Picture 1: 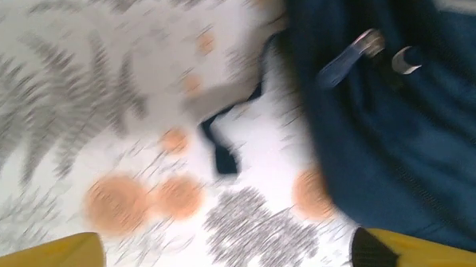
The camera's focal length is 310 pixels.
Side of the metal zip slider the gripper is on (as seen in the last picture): left
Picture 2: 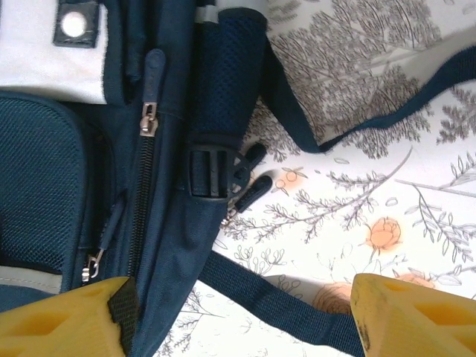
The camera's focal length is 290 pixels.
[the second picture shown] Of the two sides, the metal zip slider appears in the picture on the left.
